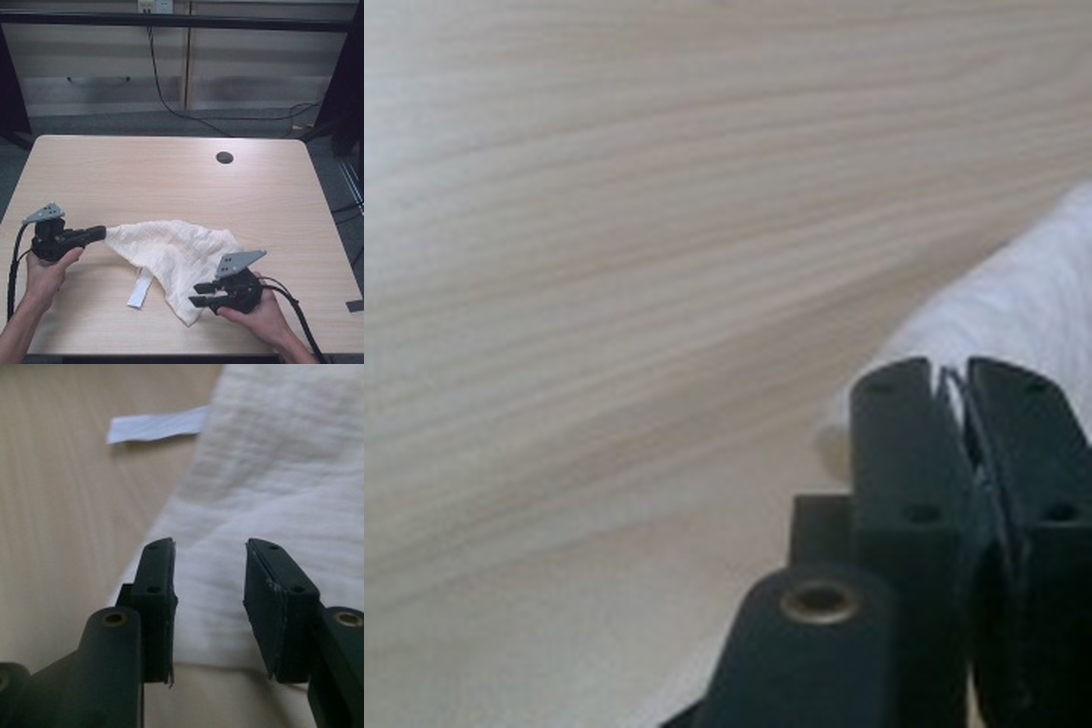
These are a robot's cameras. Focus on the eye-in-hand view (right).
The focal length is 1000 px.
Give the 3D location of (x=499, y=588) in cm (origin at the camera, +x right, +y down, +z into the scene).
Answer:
(-3.7, 3.8, 17.1)

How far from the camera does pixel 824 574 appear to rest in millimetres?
74

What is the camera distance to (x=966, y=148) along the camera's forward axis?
12.59 inches

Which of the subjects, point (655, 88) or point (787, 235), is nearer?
point (787, 235)

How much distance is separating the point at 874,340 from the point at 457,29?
0.145 meters

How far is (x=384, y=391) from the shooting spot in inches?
7.59

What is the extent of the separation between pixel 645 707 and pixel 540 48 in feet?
0.641

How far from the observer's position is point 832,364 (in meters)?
0.231

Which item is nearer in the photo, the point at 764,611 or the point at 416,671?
the point at 764,611

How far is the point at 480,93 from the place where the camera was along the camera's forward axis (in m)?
0.266

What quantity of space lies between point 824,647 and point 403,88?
22.8 cm

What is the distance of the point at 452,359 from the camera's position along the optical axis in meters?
0.203

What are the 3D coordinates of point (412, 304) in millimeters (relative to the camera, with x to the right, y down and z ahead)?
(-63, -12, 210)

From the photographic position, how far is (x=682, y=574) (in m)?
0.182

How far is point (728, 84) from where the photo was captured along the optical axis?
0.305m

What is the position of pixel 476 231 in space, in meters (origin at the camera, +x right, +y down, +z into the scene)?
(-0.055, -0.029, 0.230)

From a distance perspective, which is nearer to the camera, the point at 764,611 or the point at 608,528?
the point at 764,611

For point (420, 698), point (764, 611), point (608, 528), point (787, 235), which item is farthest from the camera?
point (787, 235)

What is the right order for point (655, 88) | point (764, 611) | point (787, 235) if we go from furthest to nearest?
point (655, 88), point (787, 235), point (764, 611)

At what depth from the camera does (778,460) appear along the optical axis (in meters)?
0.206

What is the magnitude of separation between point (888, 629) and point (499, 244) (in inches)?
7.03

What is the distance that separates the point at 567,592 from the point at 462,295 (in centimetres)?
7.3

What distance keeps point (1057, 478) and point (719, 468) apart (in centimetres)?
12.3
